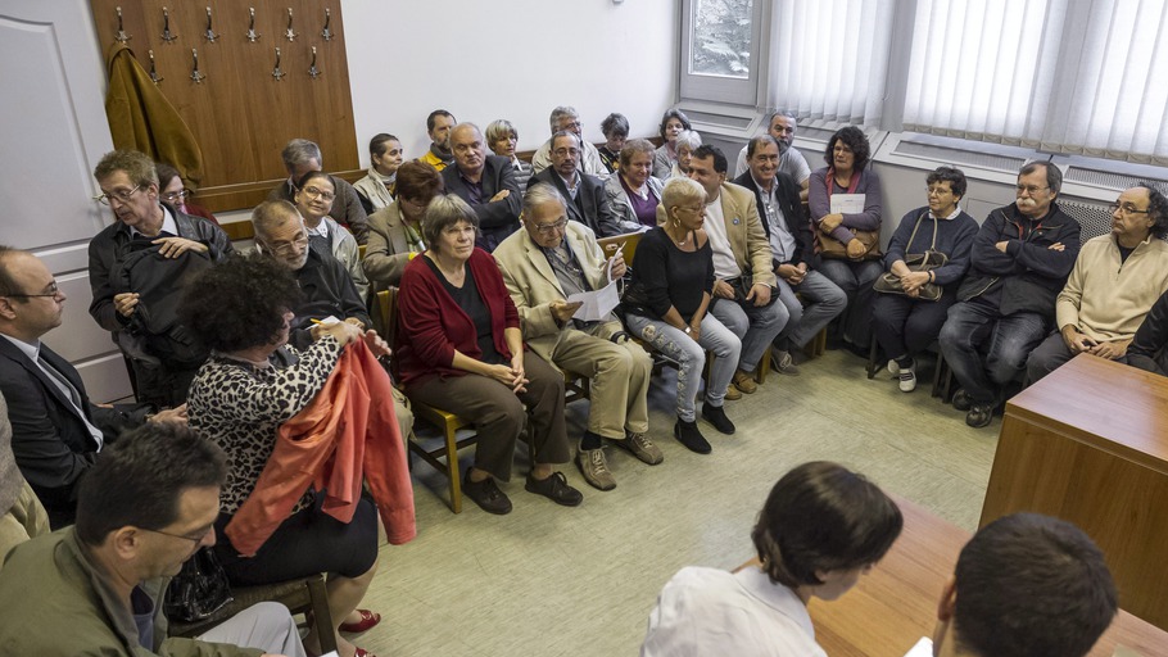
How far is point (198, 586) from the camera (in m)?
1.854
